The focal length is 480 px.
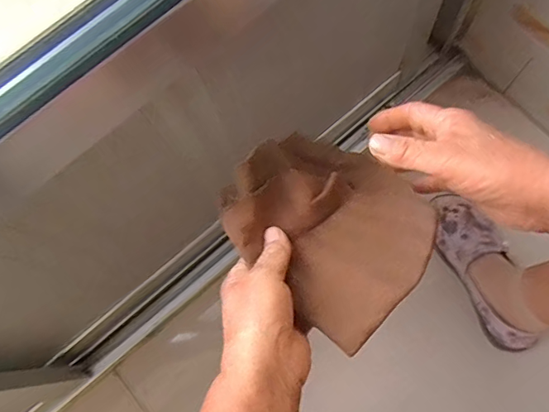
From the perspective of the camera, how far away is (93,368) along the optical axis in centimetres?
75.3

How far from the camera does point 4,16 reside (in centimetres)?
129.1

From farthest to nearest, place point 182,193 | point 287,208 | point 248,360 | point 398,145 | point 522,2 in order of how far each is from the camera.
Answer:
point 522,2 > point 182,193 > point 287,208 > point 398,145 > point 248,360

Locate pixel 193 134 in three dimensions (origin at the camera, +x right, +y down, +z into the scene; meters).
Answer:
(-0.080, -0.071, 0.478)

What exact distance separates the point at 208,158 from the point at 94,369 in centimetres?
43.1

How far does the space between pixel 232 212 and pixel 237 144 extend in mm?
200

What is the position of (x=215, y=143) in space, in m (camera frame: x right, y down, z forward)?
(-0.064, -0.068, 0.525)

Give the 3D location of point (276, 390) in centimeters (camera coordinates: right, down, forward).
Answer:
(0.1, 11.7, 30.7)

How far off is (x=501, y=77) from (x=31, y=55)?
2.366ft

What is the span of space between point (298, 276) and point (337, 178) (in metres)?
0.101

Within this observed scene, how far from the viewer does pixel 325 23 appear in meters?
0.555

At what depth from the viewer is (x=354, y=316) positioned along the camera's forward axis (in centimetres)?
35.2

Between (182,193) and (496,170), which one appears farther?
(182,193)

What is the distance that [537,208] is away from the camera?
30.2 cm

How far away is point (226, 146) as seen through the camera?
55.0 centimetres

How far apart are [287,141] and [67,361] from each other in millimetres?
494

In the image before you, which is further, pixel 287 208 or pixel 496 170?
pixel 287 208

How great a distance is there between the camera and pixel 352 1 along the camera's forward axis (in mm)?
548

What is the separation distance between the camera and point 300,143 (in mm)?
433

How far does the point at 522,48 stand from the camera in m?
0.720

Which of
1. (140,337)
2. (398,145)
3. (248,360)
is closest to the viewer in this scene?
(248,360)

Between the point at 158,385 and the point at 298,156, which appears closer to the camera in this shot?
the point at 298,156

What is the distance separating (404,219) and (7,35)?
1.283m
